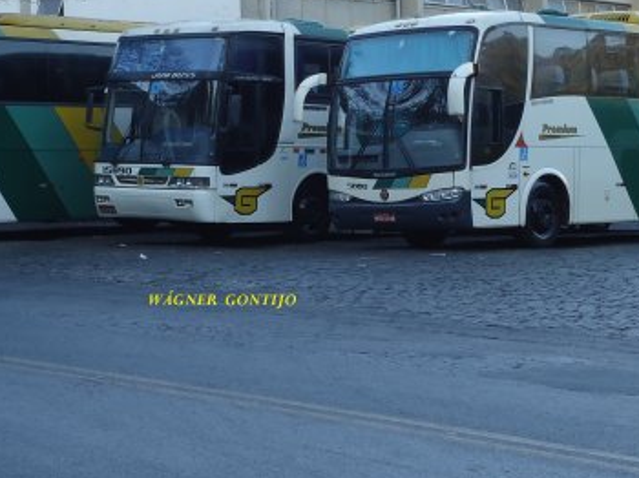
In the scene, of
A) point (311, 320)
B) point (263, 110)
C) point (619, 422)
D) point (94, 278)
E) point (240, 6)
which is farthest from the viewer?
point (240, 6)

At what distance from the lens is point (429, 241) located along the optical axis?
24356 millimetres

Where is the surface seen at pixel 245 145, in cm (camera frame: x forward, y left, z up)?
(2421, 117, 148)

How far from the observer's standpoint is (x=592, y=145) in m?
24.0

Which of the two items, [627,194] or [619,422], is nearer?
[619,422]

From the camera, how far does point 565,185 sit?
77.4 ft

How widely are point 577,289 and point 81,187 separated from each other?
1267 cm

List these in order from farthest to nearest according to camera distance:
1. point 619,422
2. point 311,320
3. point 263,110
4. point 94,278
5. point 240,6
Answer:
point 240,6
point 263,110
point 94,278
point 311,320
point 619,422

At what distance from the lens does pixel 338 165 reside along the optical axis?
23101 mm

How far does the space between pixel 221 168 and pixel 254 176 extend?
73cm

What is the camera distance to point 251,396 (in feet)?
31.9

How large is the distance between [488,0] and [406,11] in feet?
14.5

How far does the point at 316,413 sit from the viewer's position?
911 cm

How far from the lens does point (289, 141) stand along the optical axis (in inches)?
980

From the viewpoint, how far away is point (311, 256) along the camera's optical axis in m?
22.2

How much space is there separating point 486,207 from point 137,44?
6.60m

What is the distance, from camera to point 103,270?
20064 millimetres

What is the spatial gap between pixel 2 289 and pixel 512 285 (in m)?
5.78

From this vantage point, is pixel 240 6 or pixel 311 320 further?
pixel 240 6

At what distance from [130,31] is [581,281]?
412 inches

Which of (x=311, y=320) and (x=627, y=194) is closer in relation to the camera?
(x=311, y=320)

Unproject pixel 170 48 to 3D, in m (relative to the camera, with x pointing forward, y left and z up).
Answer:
(24.48, 2.38, 3.05)

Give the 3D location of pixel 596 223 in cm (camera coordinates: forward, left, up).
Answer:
(2447, -439, 25)
